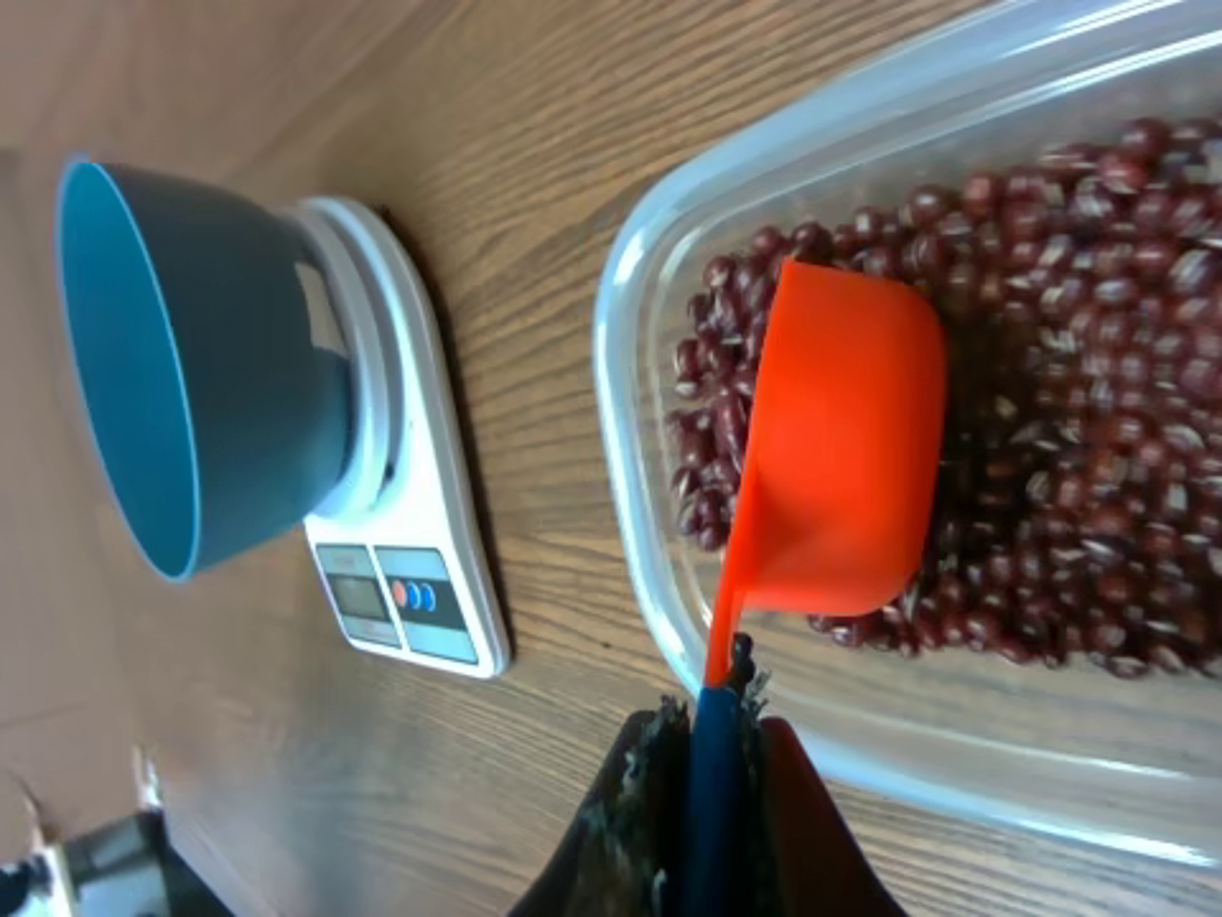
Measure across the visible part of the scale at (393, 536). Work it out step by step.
Actual size ≈ 21.6 cm
Opposite edges: (319, 197), (424, 664)
Size in the image = √((424 − 319)² + (664 − 197)²) = 479 px
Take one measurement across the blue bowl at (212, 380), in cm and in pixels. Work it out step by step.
Actual size ≈ 13.9 cm
Opposite edges: (156, 173), (260, 541)
Size in the image = √((260 − 156)² + (541 − 173)²) = 382 px
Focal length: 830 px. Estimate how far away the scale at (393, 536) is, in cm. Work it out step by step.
Distance = focal length × actual size ÷ size in the image = 830 × 21.6 ÷ 479 = 37.4 cm
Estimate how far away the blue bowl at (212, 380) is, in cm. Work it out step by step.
Distance = focal length × actual size ÷ size in the image = 830 × 13.9 ÷ 382 = 30.2 cm
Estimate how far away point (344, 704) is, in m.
0.516
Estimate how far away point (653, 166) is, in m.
0.255
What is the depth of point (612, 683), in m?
0.319
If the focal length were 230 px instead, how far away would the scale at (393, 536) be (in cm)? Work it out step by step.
Distance = focal length × actual size ÷ size in the image = 230 × 21.6 ÷ 479 = 10.4 cm
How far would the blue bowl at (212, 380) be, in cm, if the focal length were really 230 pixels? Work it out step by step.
Distance = focal length × actual size ÷ size in the image = 230 × 13.9 ÷ 382 = 8.4 cm
